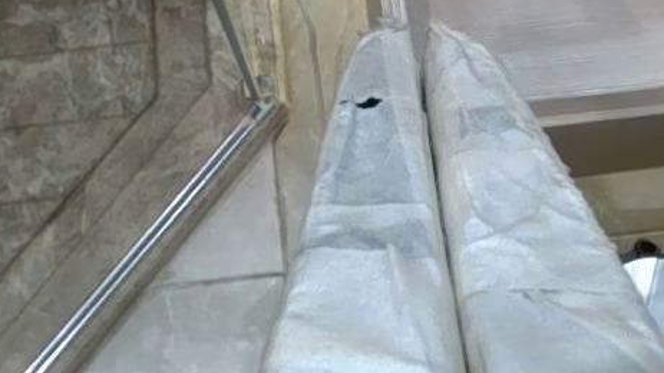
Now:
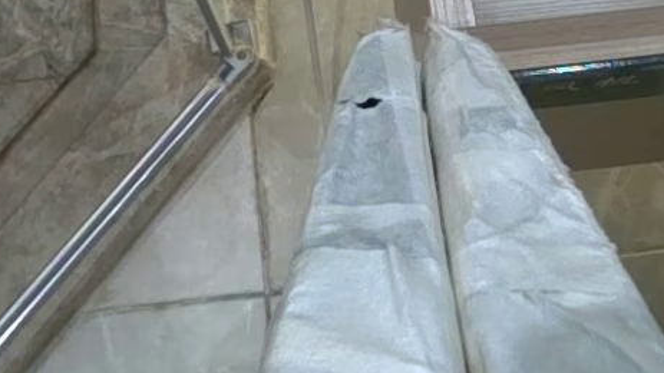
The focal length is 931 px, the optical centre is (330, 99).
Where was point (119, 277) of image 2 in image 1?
[177, 262]
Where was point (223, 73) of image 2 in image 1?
[253, 113]
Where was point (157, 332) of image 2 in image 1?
[205, 301]
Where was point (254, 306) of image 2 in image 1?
[276, 283]
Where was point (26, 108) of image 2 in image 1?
[107, 137]
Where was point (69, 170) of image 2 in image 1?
[140, 183]
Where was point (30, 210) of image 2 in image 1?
[113, 212]
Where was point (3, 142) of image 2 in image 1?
[91, 163]
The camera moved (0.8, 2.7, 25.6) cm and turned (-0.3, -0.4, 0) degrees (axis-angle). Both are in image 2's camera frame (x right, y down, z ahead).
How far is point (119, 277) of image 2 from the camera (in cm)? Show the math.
Match in image 1: (177, 262)
Lens distortion: small
With the camera's turn undone = (177, 262) rotated by (0.3, 0.4, 0) degrees = (184, 257)
Disparity in x = 184 − 119 = 65 px
Pixels from centre = 184 − 330 = -146 px
Depth = (focal length × move right − pixels from centre × move ahead) / disparity = (931 × 0.8 − (-146) × 25.6) / 65 = (744.8 − (-3737.6)) / 65 = 4482.4 / 65 = 69.0 cm
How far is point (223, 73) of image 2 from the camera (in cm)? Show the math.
Match in image 1: (253, 113)
Lens distortion: small
With the camera's turn undone = (253, 113) rotated by (0.3, 0.4, 0) degrees = (260, 108)
Disparity in x = 260 − 223 = 37 px
Pixels from centre = 260 − 330 = -70 px
Depth = (focal length × move right − pixels from centre × move ahead) / disparity = (931 × 0.8 − (-70) × 25.6) / 37 = (744.8 − (-1792)) / 37 = 2536.8 / 37 = 68.6 cm
